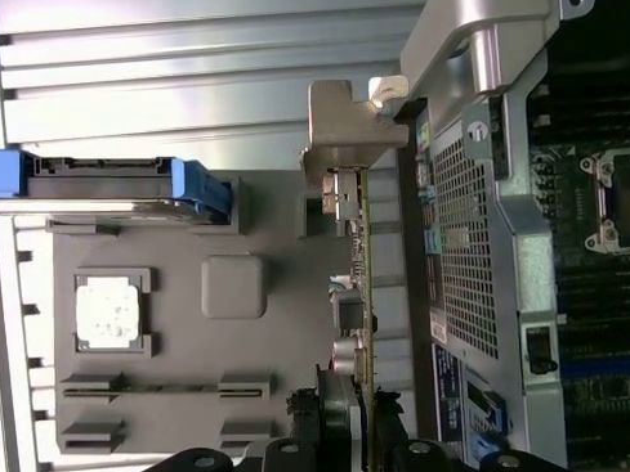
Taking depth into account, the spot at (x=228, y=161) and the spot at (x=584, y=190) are 0.256 meters apart.
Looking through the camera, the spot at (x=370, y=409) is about 0.139 meters away.
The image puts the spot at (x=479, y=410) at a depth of 0.325 meters.
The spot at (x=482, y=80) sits 0.220 meters from the camera.
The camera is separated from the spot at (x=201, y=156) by 0.378 meters.
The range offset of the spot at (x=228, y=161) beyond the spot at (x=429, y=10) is 0.126 meters.
